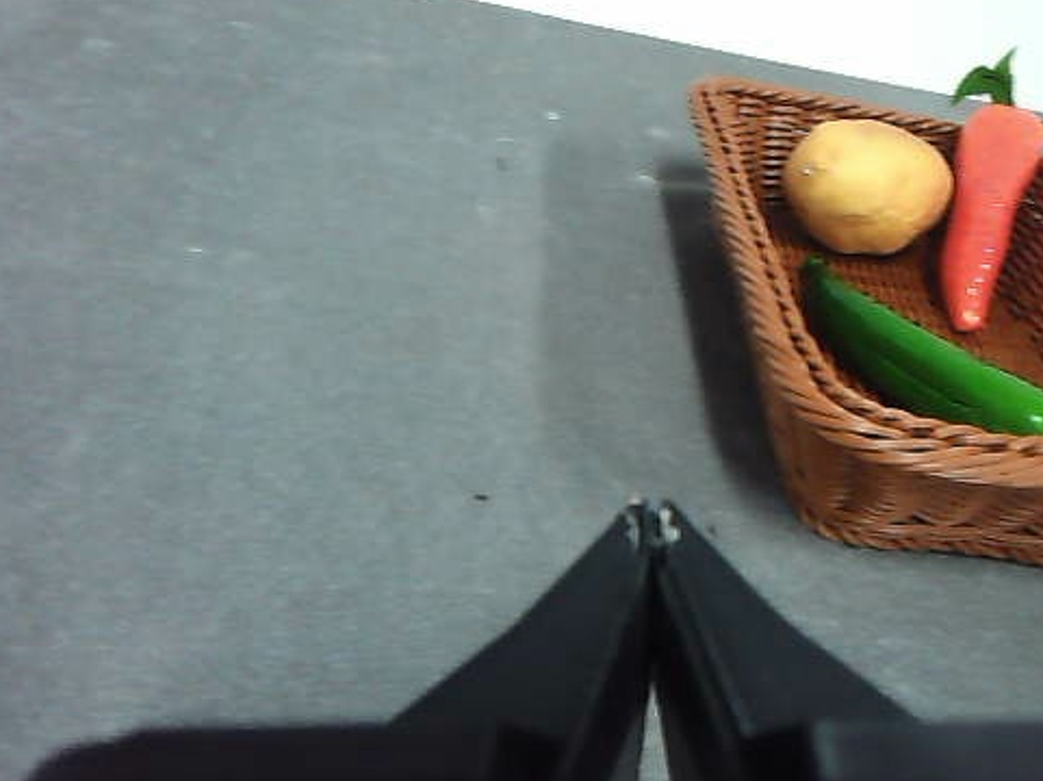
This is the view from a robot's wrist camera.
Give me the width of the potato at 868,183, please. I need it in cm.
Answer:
Roughly 8.0 centimeters
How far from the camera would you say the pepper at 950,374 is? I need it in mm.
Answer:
Roughly 351 millimeters
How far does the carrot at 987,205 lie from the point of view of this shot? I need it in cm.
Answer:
Roughly 46.5 centimeters
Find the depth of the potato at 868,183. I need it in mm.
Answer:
Roughly 443 millimeters
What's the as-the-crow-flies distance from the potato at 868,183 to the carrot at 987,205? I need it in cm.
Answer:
Roughly 6.5 centimeters
